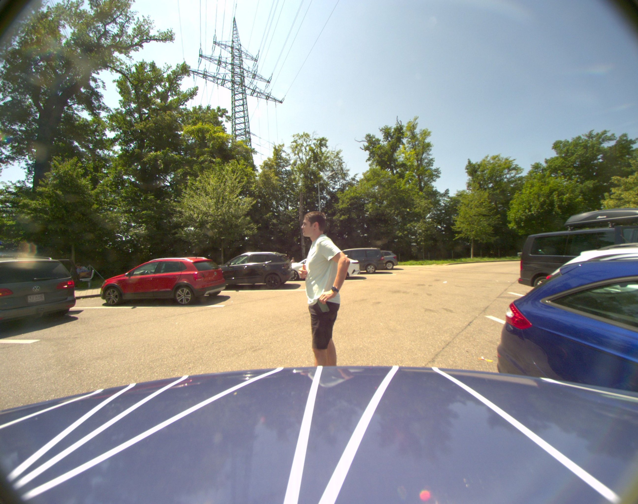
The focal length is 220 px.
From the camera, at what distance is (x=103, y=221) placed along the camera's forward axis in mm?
12633

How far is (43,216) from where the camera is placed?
11.3 meters

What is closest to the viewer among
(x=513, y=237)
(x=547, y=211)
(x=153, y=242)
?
(x=153, y=242)

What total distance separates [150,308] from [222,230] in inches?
377

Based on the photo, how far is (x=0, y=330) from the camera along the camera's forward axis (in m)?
5.28

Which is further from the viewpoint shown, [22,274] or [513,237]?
[513,237]

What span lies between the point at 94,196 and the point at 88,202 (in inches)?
23.3

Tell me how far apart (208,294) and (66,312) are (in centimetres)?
323

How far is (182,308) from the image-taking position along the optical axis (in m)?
6.78

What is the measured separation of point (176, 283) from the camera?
683 cm

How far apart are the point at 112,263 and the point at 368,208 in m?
25.8

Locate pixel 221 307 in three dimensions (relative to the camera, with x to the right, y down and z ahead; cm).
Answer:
(-316, 168, 714)

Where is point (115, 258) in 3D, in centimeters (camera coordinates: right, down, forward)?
(-1738, 31, 1899)

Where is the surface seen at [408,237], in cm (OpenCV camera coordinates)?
(1104, -206, 2798)

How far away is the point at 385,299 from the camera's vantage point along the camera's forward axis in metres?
7.56

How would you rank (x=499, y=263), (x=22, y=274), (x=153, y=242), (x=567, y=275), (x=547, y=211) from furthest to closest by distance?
(x=547, y=211)
(x=499, y=263)
(x=153, y=242)
(x=22, y=274)
(x=567, y=275)

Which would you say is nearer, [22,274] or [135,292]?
[22,274]

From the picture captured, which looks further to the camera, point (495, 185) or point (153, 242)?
point (495, 185)

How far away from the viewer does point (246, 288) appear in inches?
424

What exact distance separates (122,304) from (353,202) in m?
23.5

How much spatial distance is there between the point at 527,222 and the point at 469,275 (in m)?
19.3

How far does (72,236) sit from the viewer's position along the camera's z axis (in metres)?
11.7

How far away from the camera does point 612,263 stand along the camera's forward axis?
10.4 ft
